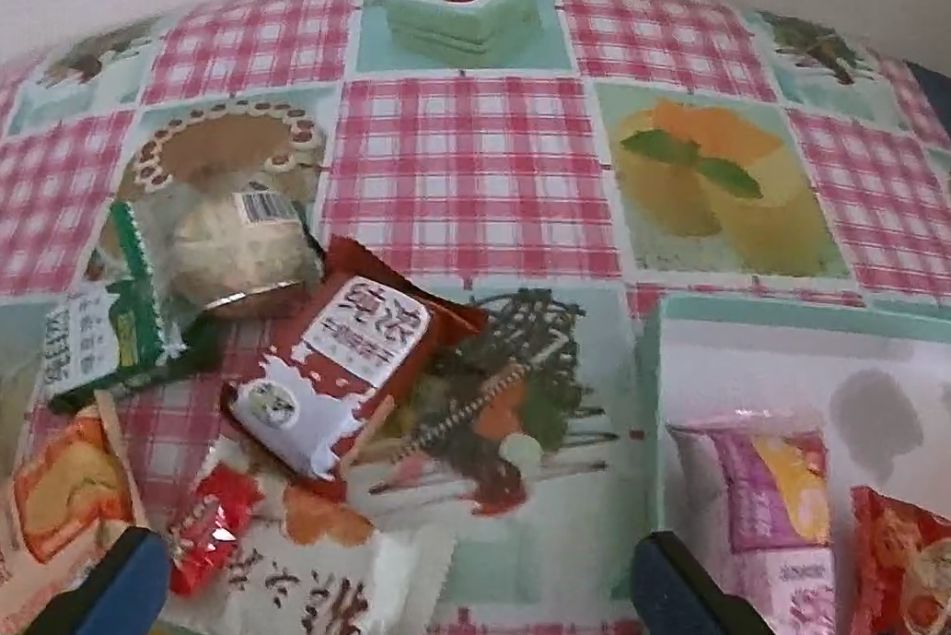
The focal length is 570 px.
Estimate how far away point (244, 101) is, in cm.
27.3
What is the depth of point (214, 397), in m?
0.206
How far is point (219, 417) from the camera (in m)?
0.202
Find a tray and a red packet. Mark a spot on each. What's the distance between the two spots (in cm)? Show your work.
Tray: pixel (714, 355), depth ≈ 18.4 cm
Red packet: pixel (326, 380), depth ≈ 17.5 cm
Gap in the image plane ≈ 13.9 cm
Depth gap = 18.4 - 17.5 = 0.9 cm
Distance = √(gap in the image plane² + depth gap²) = √(13.9² + 0.9²) = 13.9 cm
